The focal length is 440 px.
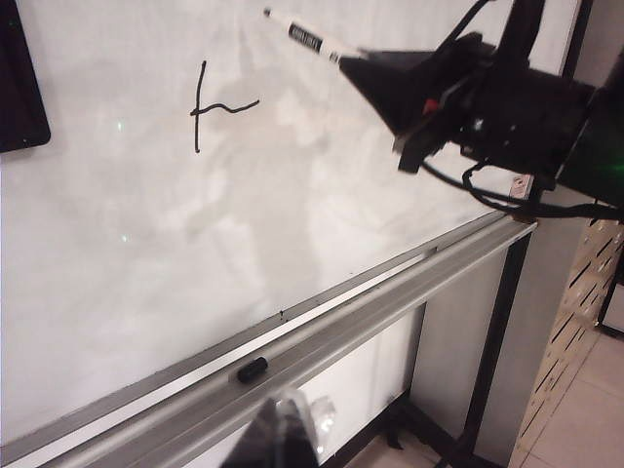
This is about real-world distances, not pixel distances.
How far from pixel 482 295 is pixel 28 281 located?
120.2 cm

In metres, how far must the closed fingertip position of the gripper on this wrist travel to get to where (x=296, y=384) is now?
0.393

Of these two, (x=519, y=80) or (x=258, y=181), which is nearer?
(x=519, y=80)

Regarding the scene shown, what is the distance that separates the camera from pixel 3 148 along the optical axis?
0.249m

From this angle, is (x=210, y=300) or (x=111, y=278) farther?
(x=210, y=300)

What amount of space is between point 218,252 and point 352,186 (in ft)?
0.649

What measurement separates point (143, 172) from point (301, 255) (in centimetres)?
22.3

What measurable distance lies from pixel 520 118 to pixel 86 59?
10.45 inches

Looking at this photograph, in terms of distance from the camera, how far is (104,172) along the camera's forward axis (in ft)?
1.030

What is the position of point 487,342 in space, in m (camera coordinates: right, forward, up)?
(0.490, 1.306, -0.316)

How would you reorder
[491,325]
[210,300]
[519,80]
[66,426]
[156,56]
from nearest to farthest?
[519,80]
[156,56]
[66,426]
[210,300]
[491,325]

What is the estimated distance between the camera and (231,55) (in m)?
0.357

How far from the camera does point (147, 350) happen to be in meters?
0.398

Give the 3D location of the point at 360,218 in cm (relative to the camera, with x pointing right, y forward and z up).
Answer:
(5.3, 58.1, 2.1)

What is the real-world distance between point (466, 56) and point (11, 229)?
302 mm

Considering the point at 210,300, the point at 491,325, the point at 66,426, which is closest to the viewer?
the point at 66,426

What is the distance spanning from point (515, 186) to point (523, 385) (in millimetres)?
640

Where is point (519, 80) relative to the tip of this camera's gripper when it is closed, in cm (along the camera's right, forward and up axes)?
(12.0, 15.4, 12.4)

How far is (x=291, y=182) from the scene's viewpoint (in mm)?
458

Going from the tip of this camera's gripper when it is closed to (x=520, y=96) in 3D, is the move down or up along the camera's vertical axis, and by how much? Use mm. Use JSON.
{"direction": "up", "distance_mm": 115}

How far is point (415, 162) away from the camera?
9.33 inches

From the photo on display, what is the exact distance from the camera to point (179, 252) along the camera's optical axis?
0.385 m

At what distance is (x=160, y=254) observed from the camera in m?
0.372

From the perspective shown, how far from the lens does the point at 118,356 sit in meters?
0.377

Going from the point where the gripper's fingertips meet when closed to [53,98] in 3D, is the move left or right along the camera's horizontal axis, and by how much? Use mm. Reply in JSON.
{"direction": "left", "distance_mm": 156}

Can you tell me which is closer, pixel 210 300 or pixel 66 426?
pixel 66 426

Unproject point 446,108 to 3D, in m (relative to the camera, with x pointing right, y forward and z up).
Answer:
(0.071, 0.251, 0.071)
